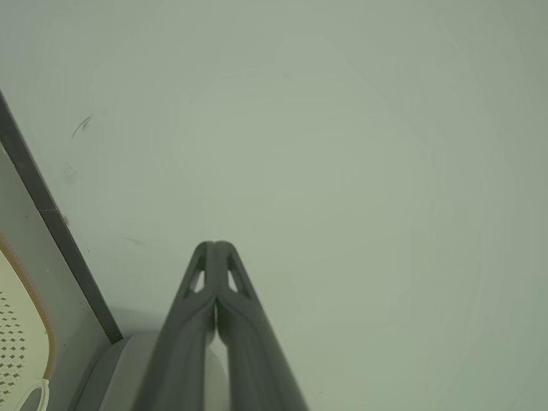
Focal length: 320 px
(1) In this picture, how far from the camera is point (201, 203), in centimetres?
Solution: 62.9 centimetres from the camera.
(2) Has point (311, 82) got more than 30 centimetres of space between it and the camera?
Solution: yes
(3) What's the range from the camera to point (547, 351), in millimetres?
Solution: Roughly 842 millimetres from the viewpoint.
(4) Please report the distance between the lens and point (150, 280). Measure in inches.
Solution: About 29.3 inches.
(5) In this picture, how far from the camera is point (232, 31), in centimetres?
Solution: That's 46.6 centimetres.
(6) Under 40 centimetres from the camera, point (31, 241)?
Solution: no
